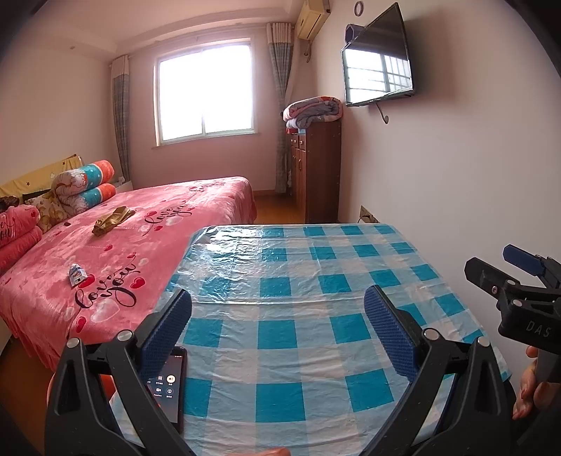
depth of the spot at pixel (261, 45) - 2.02 metres
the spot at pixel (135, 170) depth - 2.59 metres
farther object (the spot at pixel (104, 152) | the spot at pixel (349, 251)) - The spot at pixel (104, 152)
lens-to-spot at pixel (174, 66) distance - 2.12 metres
